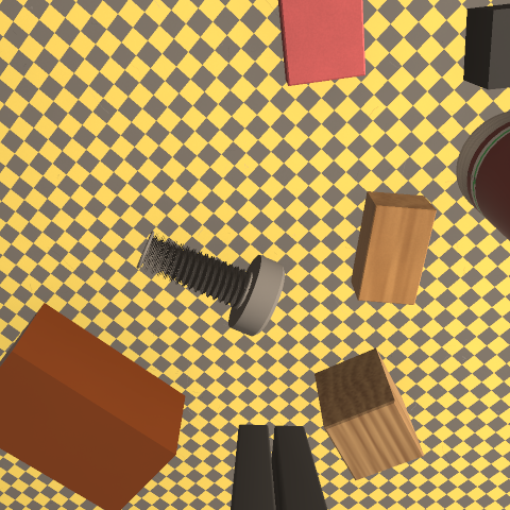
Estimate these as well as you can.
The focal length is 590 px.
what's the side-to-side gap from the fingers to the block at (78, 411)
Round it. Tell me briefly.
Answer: Should be 8 cm left.
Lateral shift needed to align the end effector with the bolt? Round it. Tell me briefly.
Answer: 1 cm left.
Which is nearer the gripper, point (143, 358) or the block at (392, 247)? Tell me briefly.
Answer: The block at (392, 247).
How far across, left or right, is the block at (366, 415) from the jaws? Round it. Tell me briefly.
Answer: 6 cm right to line up with the block at (366, 415).
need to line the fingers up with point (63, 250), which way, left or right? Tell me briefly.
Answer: From what I can see, left.
